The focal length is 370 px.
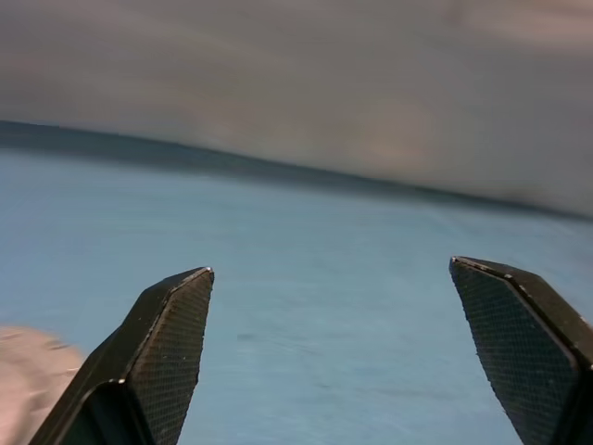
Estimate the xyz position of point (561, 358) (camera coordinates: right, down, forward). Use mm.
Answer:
(45, 22, 62)

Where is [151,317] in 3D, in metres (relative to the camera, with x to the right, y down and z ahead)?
(-0.029, 0.018, 0.072)

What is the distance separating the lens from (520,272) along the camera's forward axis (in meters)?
0.082

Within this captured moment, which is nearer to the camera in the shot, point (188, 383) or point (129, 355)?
point (129, 355)

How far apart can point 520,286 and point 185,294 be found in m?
0.074

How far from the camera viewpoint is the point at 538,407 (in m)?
0.069

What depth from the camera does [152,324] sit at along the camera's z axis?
0.071 metres

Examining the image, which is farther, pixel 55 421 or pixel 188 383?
pixel 188 383

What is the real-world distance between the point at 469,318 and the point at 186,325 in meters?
0.074

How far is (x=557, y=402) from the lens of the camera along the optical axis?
6.4 cm

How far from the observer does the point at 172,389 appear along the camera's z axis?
0.076 meters

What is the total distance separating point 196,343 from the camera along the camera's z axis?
93 millimetres

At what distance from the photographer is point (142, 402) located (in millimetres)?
63

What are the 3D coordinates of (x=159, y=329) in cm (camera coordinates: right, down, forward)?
(-2.7, 2.0, 7.1)

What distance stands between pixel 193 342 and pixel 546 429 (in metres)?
0.076

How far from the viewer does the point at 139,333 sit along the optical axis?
0.069 meters

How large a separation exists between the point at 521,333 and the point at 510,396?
1.6 centimetres

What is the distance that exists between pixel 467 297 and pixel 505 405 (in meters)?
0.027

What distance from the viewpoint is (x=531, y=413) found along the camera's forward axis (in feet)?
0.233
